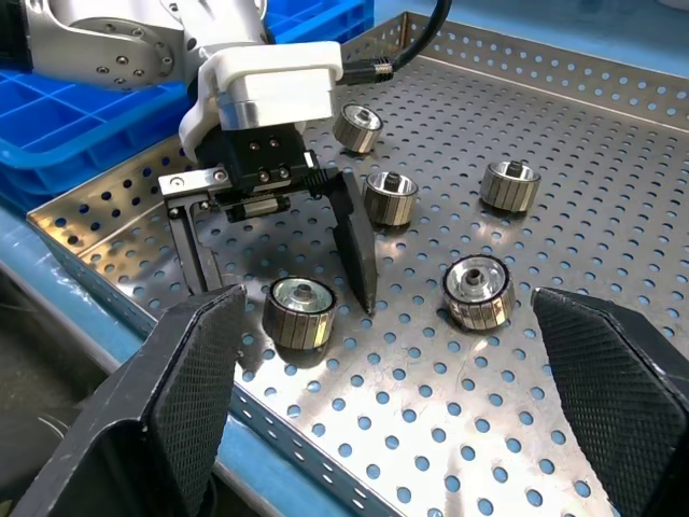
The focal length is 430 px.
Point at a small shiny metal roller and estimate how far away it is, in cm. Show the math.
Pixel: (299, 304)
Endpoints: (293, 348), (304, 278)
Size in pixels = sqrt((304 - 293)^2 + (348 - 278)^2) = 71 px
Real size: about 3.8 cm
Distance from the camera = focal length * real size / size in pixels = 430 * 3.8 / 71 = 23.0 cm
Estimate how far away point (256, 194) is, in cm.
21.7
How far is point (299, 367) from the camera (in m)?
0.22
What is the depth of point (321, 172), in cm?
23.7
